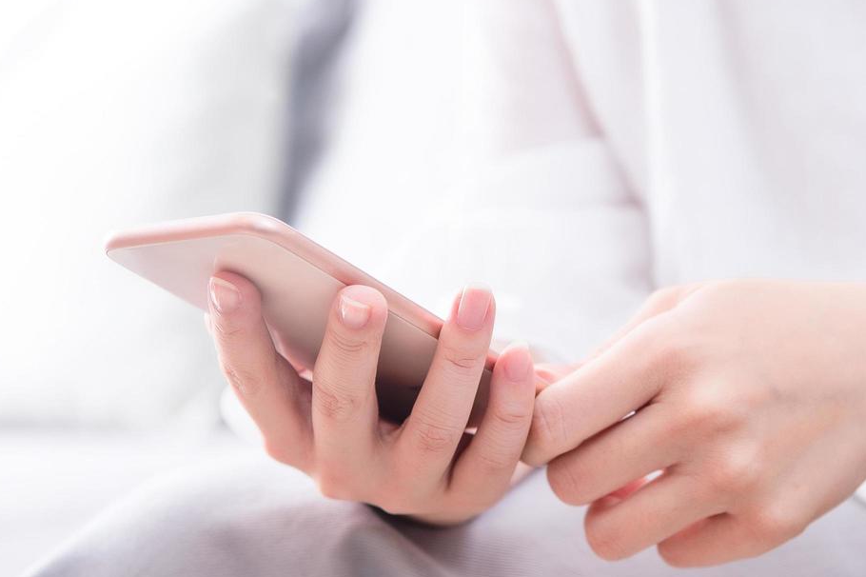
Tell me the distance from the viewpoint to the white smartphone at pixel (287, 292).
53.4 centimeters.
